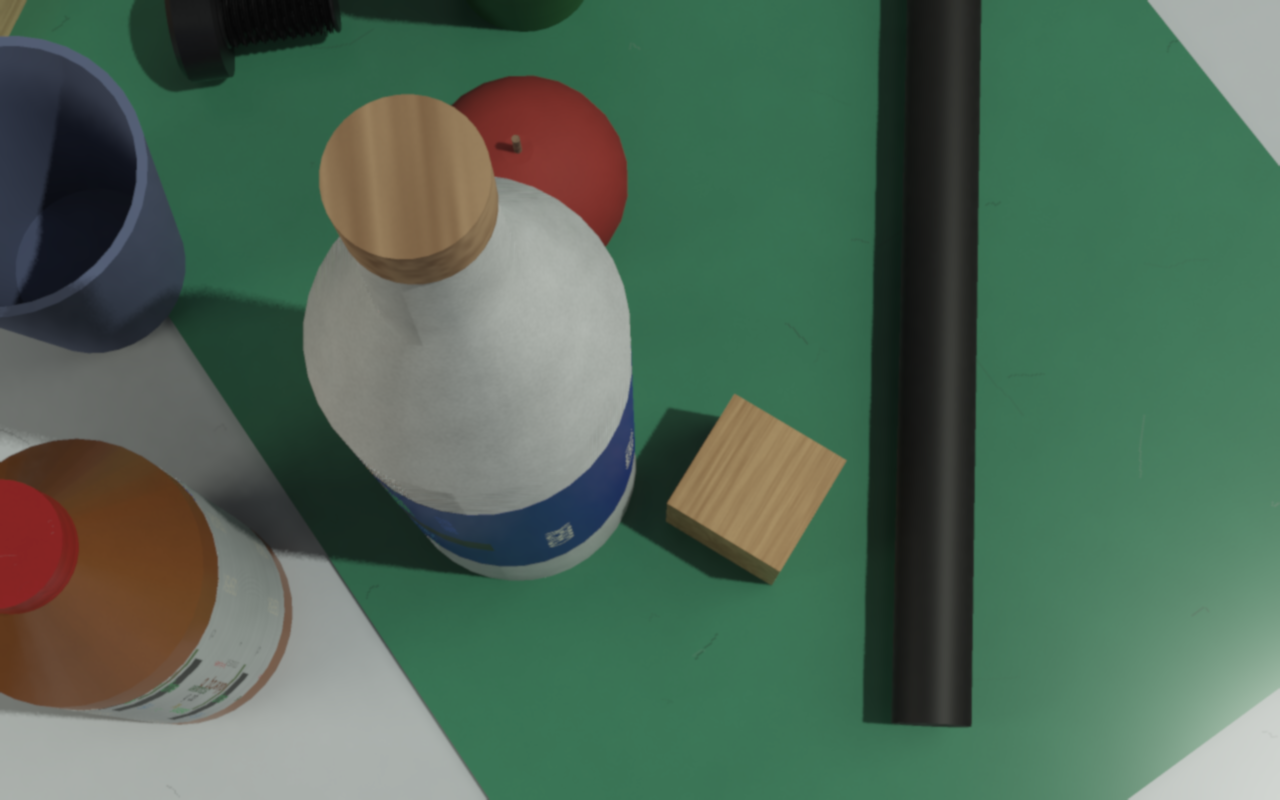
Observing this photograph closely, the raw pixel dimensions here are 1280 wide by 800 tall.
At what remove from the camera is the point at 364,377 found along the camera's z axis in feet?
1.371

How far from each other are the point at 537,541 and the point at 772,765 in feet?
0.416

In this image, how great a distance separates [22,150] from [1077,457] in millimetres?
352

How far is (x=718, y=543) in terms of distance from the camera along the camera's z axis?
0.604m

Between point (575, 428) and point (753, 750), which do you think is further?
point (753, 750)

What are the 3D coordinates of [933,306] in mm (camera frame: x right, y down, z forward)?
(93, -30, 615)

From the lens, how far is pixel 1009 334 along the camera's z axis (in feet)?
2.097

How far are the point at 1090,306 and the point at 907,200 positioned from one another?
72 mm

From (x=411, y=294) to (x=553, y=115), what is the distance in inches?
9.63

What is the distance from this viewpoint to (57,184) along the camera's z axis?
63.7 cm

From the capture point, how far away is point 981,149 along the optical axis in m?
0.652

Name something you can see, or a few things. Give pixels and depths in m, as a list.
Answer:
- bottle [471, 344]: 0.396 m

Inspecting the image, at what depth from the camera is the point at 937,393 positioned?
23.99 inches

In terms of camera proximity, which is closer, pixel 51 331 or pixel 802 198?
pixel 51 331

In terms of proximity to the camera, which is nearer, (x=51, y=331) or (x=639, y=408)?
(x=51, y=331)

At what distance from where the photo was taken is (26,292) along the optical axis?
63.9 centimetres

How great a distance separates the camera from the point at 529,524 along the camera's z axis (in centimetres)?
50.4

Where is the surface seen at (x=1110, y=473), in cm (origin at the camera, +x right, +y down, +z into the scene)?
(15.3, 2.4, 63.0)
